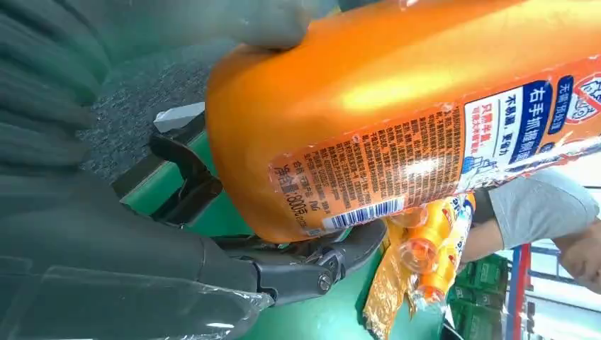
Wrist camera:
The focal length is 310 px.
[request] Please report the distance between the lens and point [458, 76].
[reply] That's 0.101 m.
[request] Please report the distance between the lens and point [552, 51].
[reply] That's 0.098 m.
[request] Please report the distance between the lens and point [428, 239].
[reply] That's 0.477 m.
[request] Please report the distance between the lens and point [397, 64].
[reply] That's 0.102 m.
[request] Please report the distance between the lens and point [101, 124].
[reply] That's 0.790 m.
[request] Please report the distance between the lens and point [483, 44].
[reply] That's 0.099 m.
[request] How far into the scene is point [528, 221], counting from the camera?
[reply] That's 0.717 m.
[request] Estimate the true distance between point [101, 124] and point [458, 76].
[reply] Somewhere around 0.901 m.
